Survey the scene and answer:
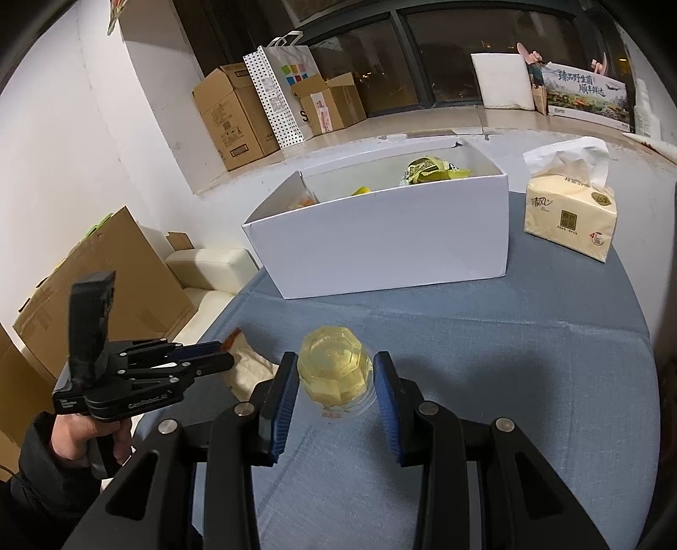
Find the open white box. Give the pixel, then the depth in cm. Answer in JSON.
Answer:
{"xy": [381, 241], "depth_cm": 25.4}

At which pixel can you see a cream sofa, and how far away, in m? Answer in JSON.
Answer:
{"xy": [203, 262], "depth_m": 0.922}

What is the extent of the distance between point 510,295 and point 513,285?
18 millimetres

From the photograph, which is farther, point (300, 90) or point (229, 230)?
point (229, 230)

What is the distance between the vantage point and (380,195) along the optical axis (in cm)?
22.0

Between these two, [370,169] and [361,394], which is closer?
[361,394]

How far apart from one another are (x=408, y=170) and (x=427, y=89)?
27.39 inches

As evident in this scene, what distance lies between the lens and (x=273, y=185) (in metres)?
0.621

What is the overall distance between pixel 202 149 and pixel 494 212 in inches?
38.99

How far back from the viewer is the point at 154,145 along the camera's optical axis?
27.34 inches

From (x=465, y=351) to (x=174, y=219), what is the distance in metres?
1.229

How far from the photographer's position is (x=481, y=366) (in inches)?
7.42

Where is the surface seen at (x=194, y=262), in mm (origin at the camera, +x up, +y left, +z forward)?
(126, 579, 967)

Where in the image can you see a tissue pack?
[571, 216]

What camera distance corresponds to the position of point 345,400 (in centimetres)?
11.0

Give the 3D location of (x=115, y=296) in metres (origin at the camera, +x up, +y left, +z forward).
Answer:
(-0.013, 0.700, 0.618)

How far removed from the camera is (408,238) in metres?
0.246

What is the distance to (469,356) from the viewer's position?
0.656ft

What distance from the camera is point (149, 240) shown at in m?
1.117

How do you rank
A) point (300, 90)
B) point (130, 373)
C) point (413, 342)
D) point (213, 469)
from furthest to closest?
point (300, 90) → point (413, 342) → point (130, 373) → point (213, 469)
